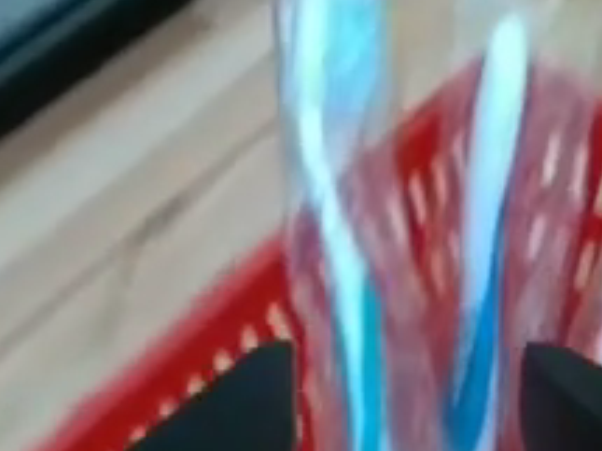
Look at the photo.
What's the camera depth reading for the wrapped toothbrushes seen at (480, 320) in centimetres? Round it.
Answer:
The depth is 17 cm.
What's the straight distance from pixel (119, 144) over to the wrapped toothbrushes seen at (480, 320) in centimetres? Round it.
Answer:
That's roughly 15 cm.
Please tell me the depth of pixel (250, 217) as seen from the camera. (in centimetres) Round it.
Answer:
25 cm from the camera.
For this image, determine the depth of pixel (65, 127). (in centimetres) Round it.
Answer:
Pixel (65, 127) sits about 29 cm away.
Which one is more in the foreground, pixel (119, 144) or pixel (273, 438)?
Answer:
Should be pixel (273, 438).
Estimate depth: pixel (491, 231). (in centimetres) Round it.
Answer:
Approximately 17 cm.
